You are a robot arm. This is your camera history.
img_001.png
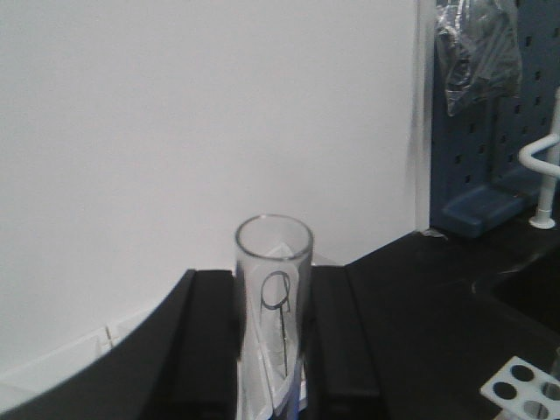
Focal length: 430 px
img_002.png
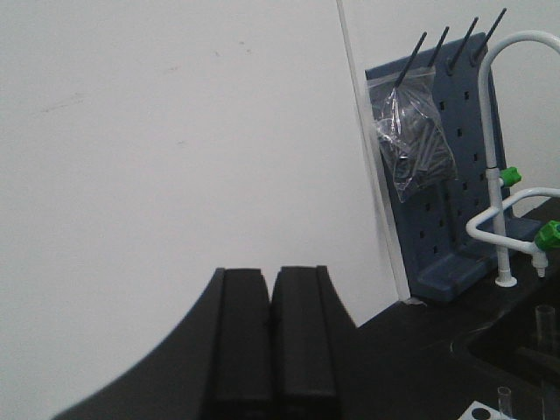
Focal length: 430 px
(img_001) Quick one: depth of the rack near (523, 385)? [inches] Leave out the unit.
18.7
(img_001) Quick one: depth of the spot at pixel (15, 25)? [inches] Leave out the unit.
18.4
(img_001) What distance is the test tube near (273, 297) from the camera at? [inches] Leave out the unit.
4.3
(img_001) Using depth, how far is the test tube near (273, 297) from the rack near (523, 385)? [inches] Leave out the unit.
19.5
